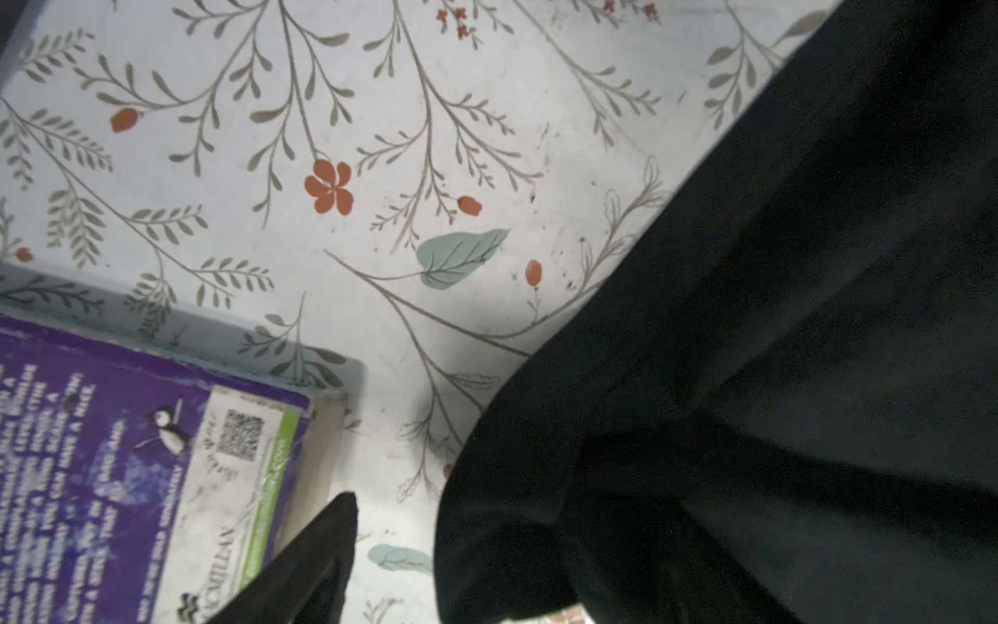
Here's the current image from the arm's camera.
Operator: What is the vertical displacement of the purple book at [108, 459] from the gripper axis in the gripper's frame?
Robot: 0.004 metres up
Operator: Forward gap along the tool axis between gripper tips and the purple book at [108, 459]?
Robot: 0.015 metres
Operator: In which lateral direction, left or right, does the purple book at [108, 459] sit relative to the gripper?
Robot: left
